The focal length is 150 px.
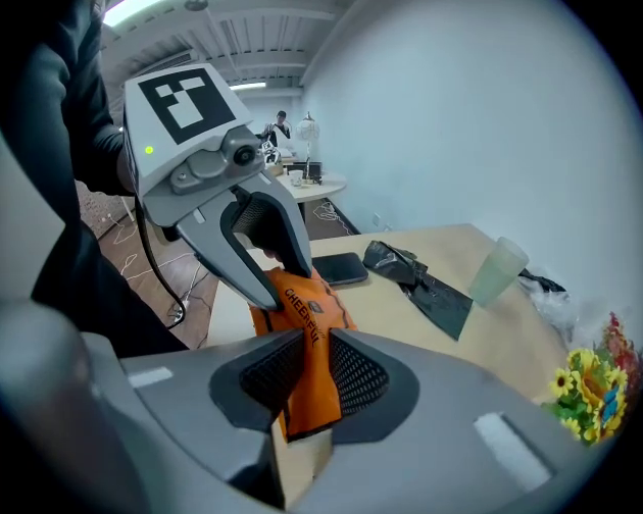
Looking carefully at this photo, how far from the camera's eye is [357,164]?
148.1 centimetres

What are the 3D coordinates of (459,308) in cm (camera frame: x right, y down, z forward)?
(27.2, 10.3, 23.4)

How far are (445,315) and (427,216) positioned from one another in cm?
84.7

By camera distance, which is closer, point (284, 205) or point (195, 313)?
point (284, 205)

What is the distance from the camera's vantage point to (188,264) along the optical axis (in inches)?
52.71

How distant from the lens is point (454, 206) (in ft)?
2.127

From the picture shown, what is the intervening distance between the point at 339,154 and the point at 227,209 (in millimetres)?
2199

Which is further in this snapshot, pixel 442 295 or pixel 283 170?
pixel 283 170

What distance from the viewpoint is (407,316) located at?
239 millimetres

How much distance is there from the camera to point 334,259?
0.331m

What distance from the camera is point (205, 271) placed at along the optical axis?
50.15 inches

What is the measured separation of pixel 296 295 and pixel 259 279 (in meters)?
0.030

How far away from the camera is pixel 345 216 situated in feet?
6.614

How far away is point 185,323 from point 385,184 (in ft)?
6.446

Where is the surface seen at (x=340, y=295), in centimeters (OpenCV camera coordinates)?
(3.5, 7.0, 27.4)

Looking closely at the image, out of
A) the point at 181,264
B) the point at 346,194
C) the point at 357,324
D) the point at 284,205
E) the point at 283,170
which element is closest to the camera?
the point at 284,205

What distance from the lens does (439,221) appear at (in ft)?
2.520

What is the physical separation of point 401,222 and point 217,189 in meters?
1.229

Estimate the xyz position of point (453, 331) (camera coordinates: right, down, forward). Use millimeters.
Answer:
(231, 133, 204)

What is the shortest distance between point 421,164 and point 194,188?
3.740ft

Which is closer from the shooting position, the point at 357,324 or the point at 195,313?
the point at 357,324

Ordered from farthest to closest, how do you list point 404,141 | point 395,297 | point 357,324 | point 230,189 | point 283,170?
point 283,170, point 404,141, point 395,297, point 357,324, point 230,189

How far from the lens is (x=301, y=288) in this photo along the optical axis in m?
0.125
